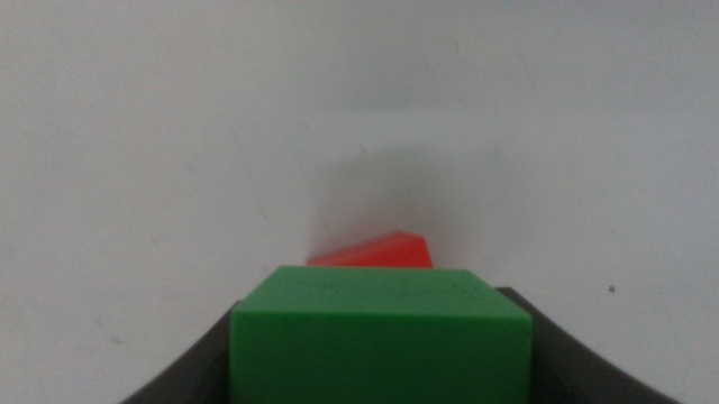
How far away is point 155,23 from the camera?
0.24 metres

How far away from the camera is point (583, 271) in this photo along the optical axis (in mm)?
274

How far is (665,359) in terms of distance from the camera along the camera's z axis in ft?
0.92

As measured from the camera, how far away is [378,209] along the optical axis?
0.858 feet

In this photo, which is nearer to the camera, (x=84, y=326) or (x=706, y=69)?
(x=84, y=326)

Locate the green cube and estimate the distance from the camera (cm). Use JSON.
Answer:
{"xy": [382, 336], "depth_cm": 10.0}

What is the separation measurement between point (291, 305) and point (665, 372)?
262 millimetres

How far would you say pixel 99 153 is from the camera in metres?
0.24

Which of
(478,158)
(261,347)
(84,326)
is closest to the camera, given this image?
(261,347)

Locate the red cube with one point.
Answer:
(376, 253)

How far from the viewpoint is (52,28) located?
0.24 m

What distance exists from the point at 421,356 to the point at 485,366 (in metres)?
0.01

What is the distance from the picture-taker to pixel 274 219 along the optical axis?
25.0 cm

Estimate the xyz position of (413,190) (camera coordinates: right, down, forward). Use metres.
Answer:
(0.029, -0.006, 0.265)

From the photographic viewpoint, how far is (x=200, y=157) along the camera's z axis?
0.24m

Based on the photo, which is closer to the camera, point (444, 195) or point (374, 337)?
point (374, 337)

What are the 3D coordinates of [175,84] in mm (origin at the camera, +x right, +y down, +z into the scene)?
(-88, -56, 245)

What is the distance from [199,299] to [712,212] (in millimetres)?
281

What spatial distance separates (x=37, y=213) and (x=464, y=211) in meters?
0.21
